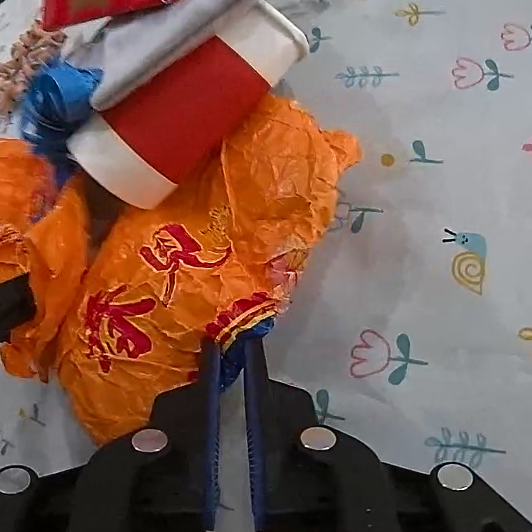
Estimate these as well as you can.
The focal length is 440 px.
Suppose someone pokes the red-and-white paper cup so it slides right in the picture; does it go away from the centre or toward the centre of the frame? Toward the centre
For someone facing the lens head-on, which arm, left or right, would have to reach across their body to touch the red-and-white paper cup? Left
